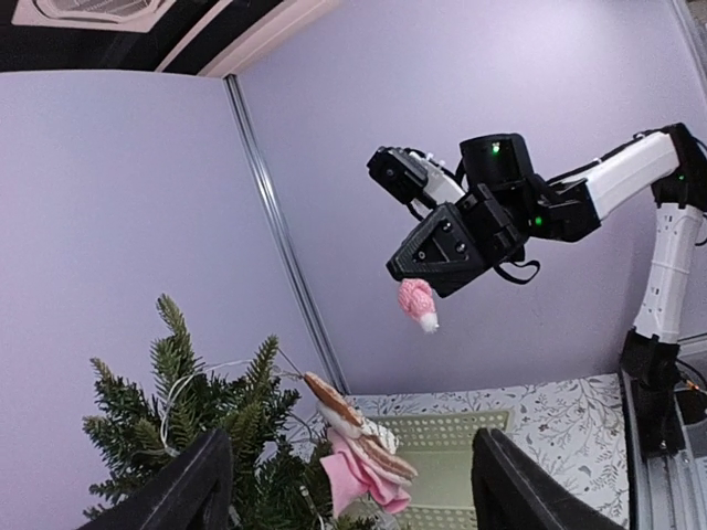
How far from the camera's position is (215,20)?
87.33 inches

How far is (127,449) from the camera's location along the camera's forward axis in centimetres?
19.5

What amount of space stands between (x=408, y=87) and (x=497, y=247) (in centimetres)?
56.7

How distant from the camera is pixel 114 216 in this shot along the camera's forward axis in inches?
24.88

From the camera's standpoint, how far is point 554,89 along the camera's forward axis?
0.59 meters

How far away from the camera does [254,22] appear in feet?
7.76

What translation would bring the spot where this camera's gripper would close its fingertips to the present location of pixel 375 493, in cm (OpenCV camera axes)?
(1.7, 11.4, 13.9)

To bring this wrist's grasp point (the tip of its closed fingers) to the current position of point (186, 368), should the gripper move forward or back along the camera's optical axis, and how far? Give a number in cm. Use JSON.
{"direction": "forward", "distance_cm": 14.6}

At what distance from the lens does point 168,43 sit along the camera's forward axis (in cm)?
222.3

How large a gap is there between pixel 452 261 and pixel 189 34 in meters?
2.60

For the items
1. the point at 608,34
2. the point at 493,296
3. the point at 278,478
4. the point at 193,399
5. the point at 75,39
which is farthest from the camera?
the point at 75,39

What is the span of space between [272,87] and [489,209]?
0.80 metres

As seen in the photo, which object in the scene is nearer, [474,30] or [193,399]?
[193,399]

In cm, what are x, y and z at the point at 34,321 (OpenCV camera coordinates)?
(-52.5, 10.3, 46.9)

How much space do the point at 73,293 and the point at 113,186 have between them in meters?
0.23

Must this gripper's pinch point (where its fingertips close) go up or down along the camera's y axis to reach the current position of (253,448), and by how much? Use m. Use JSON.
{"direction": "down", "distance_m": 0.092}

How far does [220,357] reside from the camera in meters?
0.77

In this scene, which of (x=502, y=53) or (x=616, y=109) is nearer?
(x=616, y=109)

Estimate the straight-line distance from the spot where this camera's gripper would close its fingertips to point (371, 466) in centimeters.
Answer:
16.9

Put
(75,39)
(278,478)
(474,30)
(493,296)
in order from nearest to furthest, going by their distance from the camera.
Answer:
1. (278,478)
2. (474,30)
3. (493,296)
4. (75,39)

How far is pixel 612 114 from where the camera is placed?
0.54 meters

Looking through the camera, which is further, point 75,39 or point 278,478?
point 75,39

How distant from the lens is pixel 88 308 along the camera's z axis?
55.7 cm

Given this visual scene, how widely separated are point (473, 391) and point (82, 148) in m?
0.96

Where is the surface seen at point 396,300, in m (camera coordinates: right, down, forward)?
(0.108, 0.096, 0.882)

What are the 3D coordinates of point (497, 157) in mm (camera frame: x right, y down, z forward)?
(148, -103, 350)

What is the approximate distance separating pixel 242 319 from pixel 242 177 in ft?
1.20
